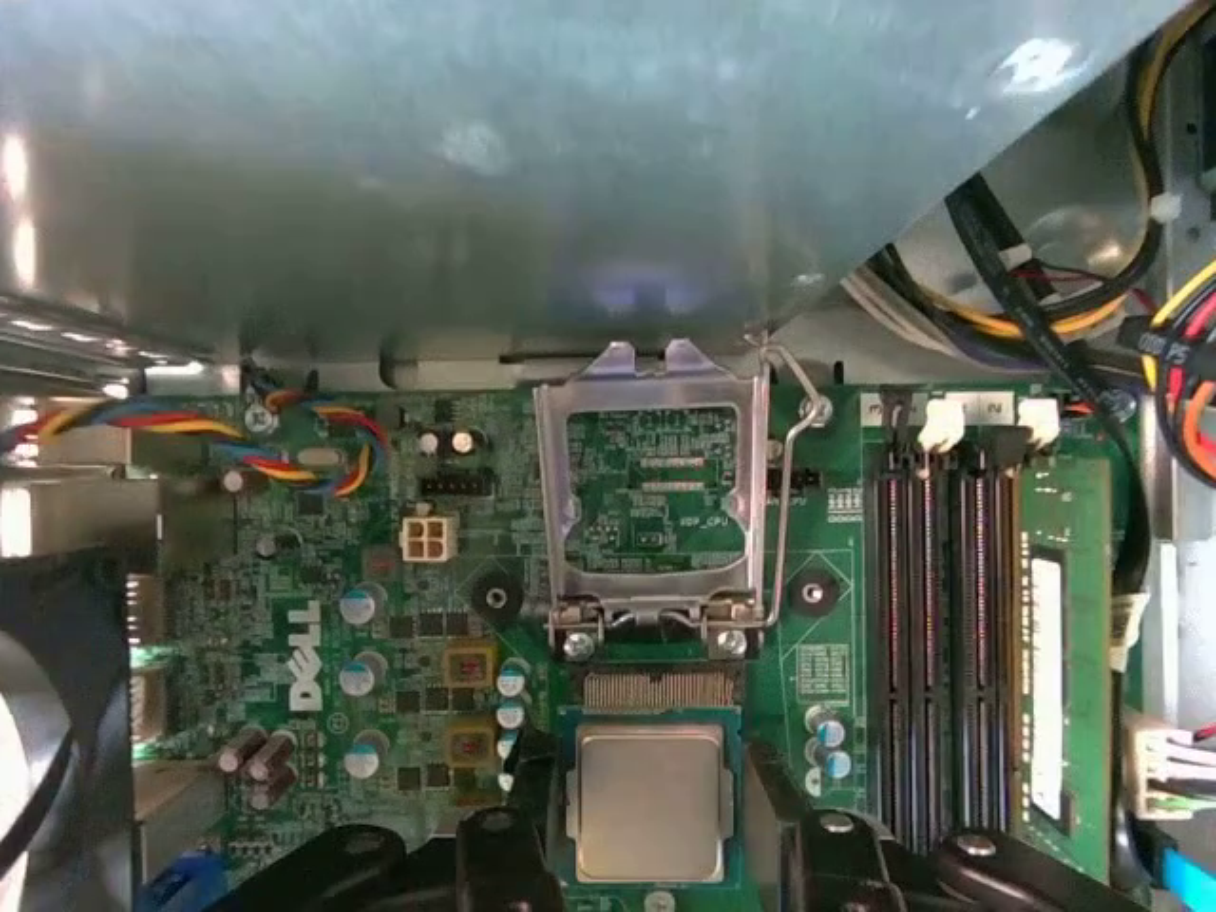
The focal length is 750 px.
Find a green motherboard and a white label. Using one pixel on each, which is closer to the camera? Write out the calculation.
Green motherboard: at (399, 736), depth ≈ 18.0 cm
White label: at (1045, 570), depth ≈ 15.9 cm
Depths: 15.9 < 18.0
Answer: white label
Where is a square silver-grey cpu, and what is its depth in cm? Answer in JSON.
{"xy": [648, 787], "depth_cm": 15.3}
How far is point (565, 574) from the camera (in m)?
0.180
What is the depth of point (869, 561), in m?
0.180
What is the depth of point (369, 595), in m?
0.174
